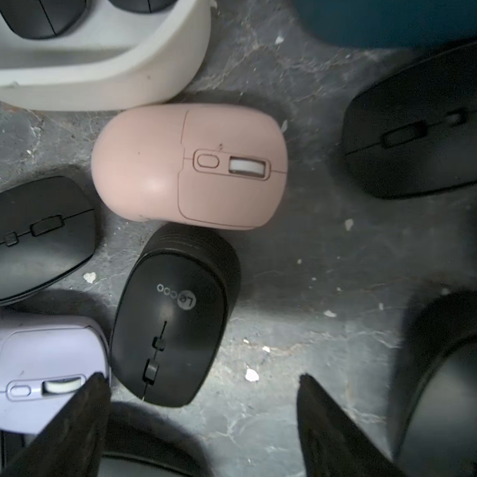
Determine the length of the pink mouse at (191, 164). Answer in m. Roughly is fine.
Looks like 0.10 meters.
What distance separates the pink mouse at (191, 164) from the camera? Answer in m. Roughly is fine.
It's 0.13 meters away.
